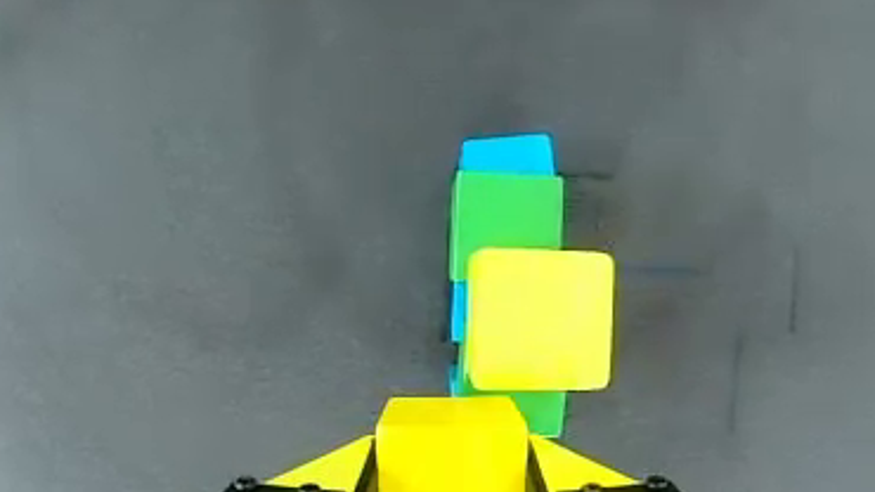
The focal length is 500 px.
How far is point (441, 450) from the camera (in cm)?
9.3
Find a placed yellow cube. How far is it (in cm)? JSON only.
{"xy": [538, 318], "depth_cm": 10.4}
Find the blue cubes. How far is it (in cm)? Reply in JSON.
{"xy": [507, 152], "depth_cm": 16.2}
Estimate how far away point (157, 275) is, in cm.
18.5
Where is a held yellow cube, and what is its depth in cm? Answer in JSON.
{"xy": [450, 478], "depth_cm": 9.2}
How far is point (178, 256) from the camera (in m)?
0.185
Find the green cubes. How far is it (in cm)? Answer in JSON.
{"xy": [507, 223], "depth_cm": 13.1}
